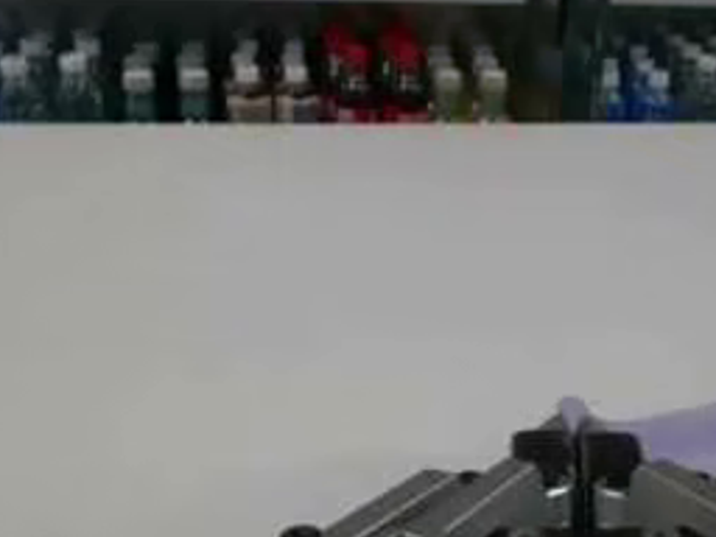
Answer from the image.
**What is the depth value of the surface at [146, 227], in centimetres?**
~43 centimetres.

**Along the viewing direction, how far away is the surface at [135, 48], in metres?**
~1.41 metres.

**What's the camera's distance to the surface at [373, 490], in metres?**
~0.28 metres.

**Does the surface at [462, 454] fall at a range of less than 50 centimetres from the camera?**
Yes.

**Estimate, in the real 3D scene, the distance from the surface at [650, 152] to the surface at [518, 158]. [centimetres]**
~8 centimetres.

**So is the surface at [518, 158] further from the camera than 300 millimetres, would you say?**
Yes.

